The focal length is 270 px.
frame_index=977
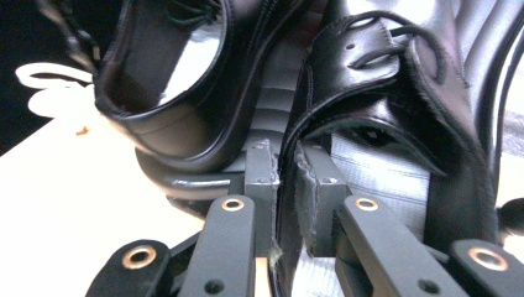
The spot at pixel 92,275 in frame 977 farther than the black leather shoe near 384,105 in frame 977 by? Around 18.4 centimeters deeper.
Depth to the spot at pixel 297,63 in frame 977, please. That's 22.9 centimeters.
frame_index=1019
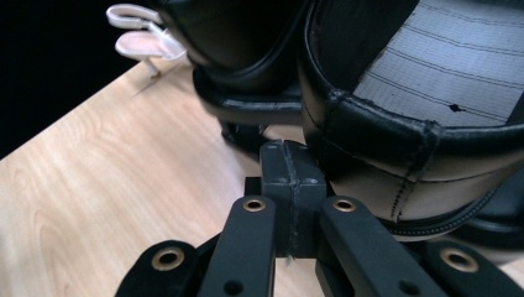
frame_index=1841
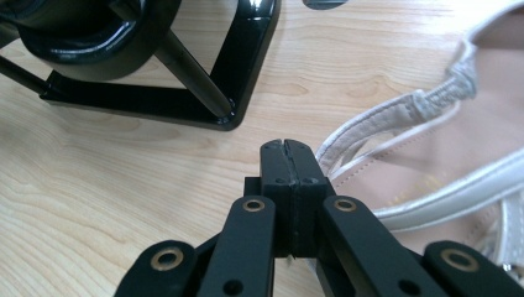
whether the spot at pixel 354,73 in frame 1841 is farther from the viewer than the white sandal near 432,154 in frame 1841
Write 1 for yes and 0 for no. 1
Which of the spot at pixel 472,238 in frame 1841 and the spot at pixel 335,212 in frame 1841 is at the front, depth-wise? That's the spot at pixel 335,212 in frame 1841.
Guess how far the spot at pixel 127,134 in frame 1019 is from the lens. 37.0 centimeters from the camera.
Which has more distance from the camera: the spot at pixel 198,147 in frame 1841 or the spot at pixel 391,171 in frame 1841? I'd go with the spot at pixel 198,147 in frame 1841.
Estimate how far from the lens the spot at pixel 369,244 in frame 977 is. 5.7 centimeters.
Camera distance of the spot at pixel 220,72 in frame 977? I'd say 15.8 centimeters.
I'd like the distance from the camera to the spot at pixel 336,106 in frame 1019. Approximately 7.0 centimeters.
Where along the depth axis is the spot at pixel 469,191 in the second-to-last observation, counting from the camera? Around 7.7 centimeters.
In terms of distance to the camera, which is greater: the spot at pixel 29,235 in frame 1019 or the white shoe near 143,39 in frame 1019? The white shoe near 143,39 in frame 1019, by depth.
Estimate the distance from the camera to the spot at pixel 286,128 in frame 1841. I'd say 19.6 centimeters.
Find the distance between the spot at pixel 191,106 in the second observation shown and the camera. About 37.4 centimeters.
